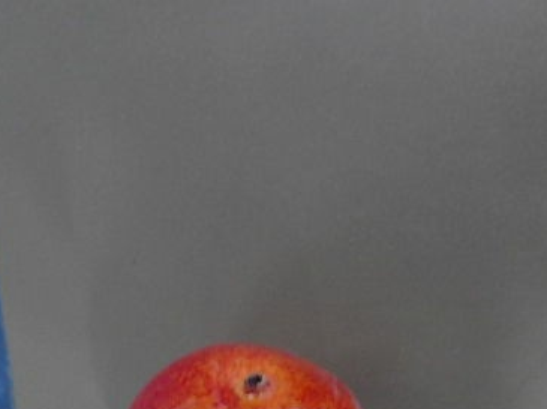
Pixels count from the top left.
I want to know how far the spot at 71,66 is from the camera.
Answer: about 9.8 inches
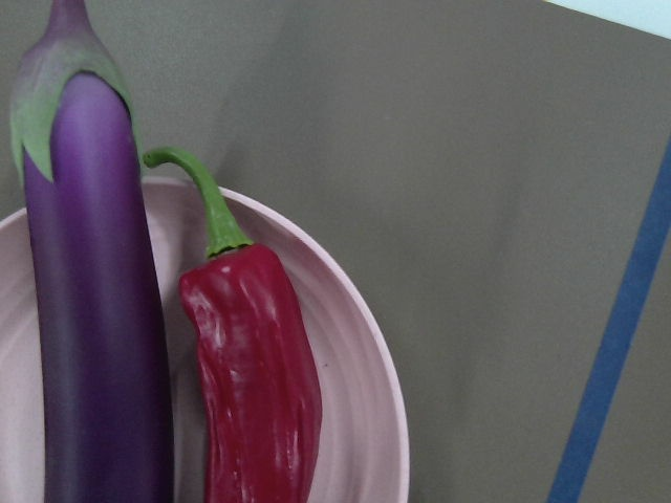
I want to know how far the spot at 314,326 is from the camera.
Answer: about 7.4 inches
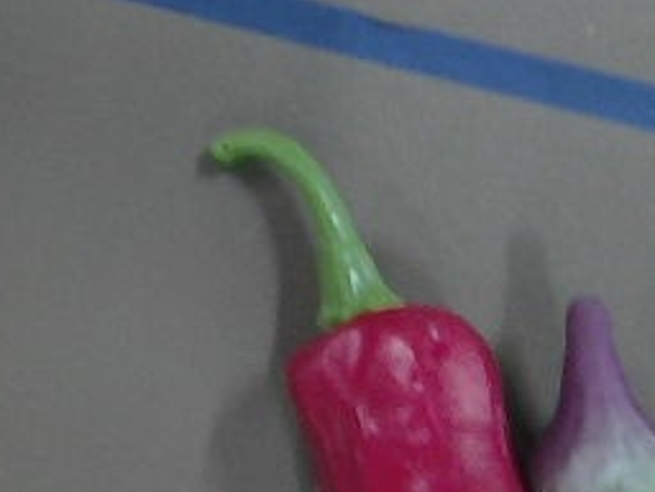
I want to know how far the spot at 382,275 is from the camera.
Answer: about 10.3 inches
